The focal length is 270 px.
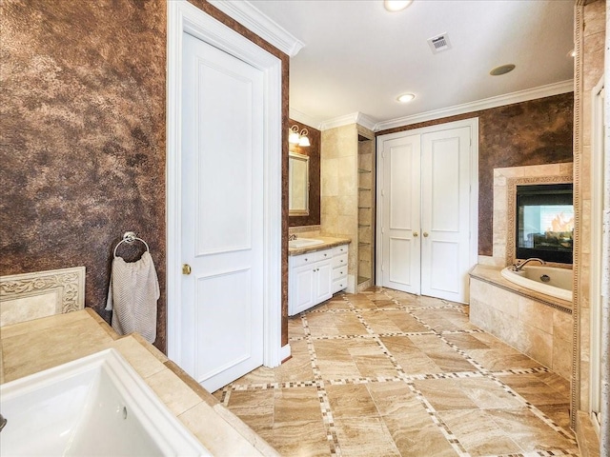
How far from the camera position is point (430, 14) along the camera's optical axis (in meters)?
1.86

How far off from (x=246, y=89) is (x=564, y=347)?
9.84 ft

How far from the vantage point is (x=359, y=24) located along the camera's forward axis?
196 cm

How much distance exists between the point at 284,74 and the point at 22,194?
180 cm

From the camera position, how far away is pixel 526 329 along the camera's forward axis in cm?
234

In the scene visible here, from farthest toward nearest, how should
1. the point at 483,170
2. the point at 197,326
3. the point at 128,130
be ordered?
1. the point at 483,170
2. the point at 197,326
3. the point at 128,130

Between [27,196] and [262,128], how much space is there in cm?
140

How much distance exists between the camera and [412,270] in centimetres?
402

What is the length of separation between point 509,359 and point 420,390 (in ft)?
3.23

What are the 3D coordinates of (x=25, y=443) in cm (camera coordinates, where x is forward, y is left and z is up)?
(62, 63, -48)

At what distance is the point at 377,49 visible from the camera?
2.26 meters

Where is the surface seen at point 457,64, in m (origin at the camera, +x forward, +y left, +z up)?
(2.50, -1.39, 1.50)

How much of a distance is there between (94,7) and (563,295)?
3.42 m

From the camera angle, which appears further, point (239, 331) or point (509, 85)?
point (509, 85)

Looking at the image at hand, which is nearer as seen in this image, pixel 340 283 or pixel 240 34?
pixel 240 34

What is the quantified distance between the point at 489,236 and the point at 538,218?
0.50 m

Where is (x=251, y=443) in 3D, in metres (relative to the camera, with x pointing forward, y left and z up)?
(0.52, 0.10, -0.41)

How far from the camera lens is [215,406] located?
0.62 m

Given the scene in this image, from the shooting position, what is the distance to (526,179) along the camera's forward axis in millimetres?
3141

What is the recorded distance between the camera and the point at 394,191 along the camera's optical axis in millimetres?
4172

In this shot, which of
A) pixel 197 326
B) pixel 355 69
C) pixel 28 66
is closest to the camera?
pixel 28 66

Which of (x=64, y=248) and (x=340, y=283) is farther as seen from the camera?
(x=340, y=283)

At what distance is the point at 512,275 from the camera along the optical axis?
2.71 metres
